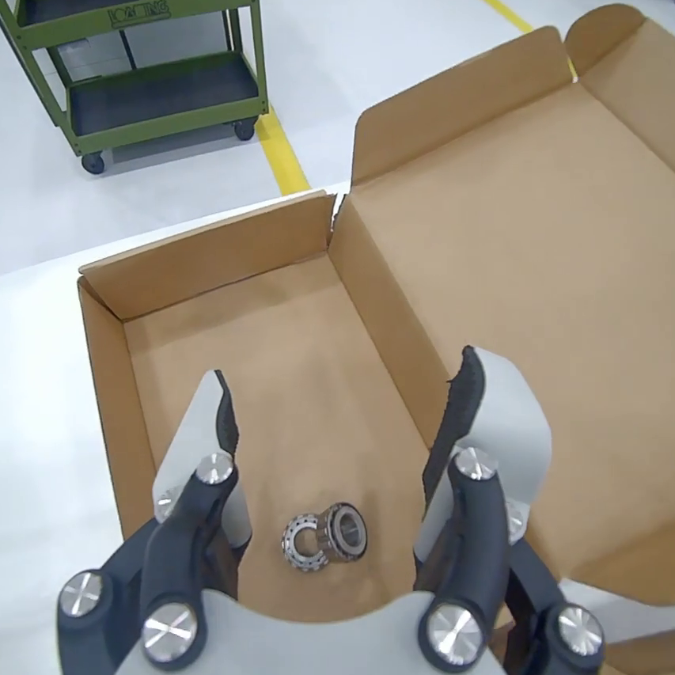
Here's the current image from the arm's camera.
To fit around the metal roller bearing at pixel (339,526), the fingers should spread 33 millimeters.
As far as I can tell, the metal roller bearing at pixel (339,526) is 245 millimeters from the camera.
